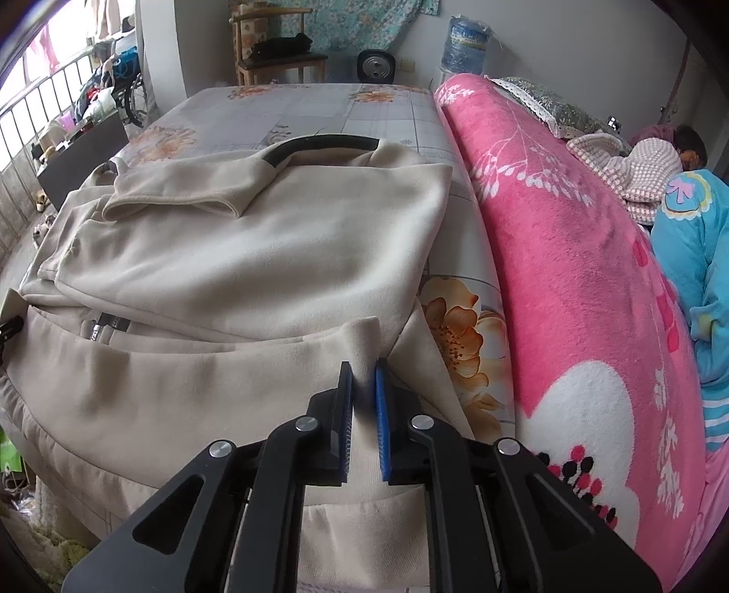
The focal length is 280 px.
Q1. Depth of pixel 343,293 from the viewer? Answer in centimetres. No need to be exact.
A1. 16 centimetres, roughly.

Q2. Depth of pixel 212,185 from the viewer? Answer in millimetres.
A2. Its depth is about 208 millimetres.

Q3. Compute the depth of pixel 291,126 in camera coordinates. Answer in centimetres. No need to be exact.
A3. 34 centimetres from the camera.

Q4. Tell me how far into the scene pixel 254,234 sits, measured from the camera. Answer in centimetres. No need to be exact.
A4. Close to 19 centimetres.

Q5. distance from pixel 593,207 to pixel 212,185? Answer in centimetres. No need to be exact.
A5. Best guess: 44 centimetres.

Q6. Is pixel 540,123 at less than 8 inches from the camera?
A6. no

